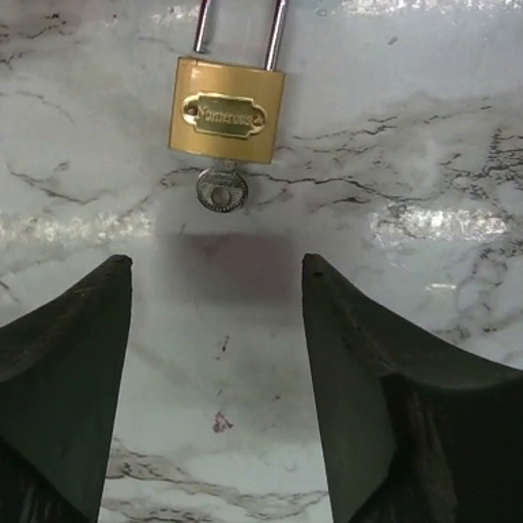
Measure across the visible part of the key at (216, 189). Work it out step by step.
Physical size ≈ 1.6 cm
Opposite edges: (196, 193), (247, 185)
Apparent size = sqrt((247 - 196)^2 + (193 - 185)^2) = 52 px
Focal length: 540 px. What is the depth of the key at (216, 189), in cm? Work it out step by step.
Depth = focal length * physical size / apparent size = 540 * 1.6 / 52 = 16.6 cm
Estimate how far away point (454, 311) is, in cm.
16.7
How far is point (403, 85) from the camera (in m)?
0.152
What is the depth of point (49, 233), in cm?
17.5
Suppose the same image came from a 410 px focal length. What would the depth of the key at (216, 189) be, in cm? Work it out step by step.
Depth = focal length * physical size / apparent size = 410 * 1.6 / 52 = 12.6 cm
